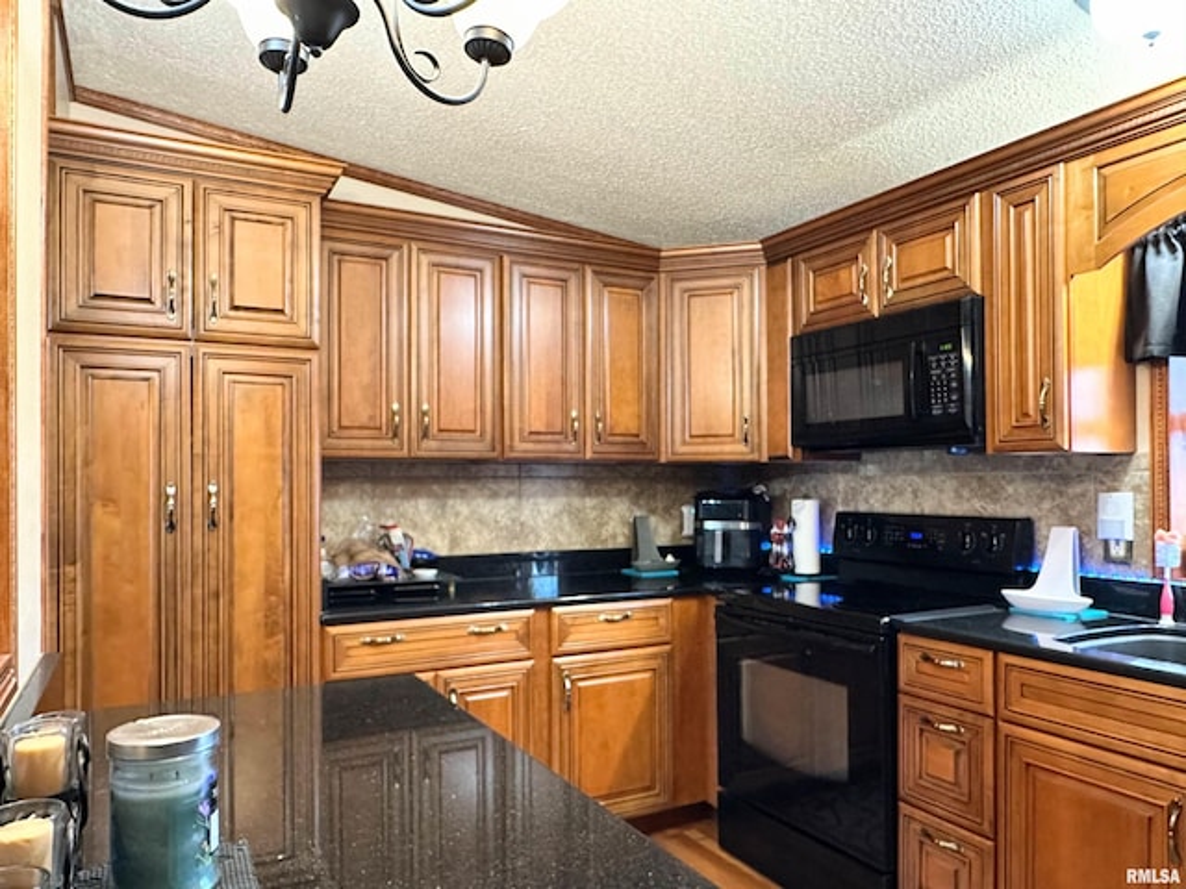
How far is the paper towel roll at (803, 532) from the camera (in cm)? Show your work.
Edges: (805, 498), (806, 575)
Physical span: about 30.2 cm
Apparent span = sqrt((806 - 805)^2 + (575 - 498)^2) = 77 px
Focal length: about 850 px
Distance = focal length * physical span / apparent span = 850 * 30.2 / 77 = 333.4 cm
